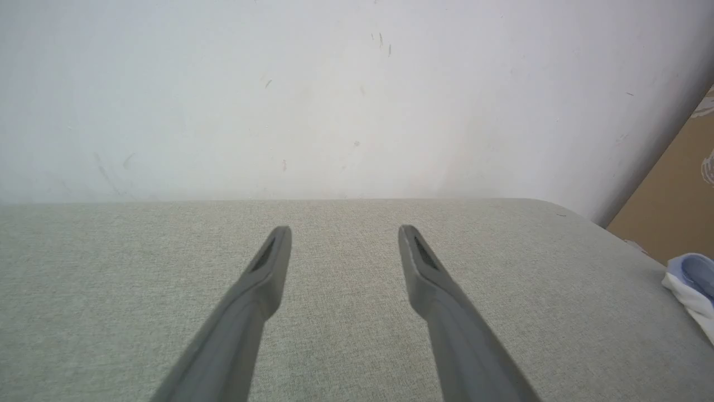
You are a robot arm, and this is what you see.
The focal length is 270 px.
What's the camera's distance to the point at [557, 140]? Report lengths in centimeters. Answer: 64 cm
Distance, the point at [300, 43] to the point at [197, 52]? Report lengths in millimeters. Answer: 139 mm
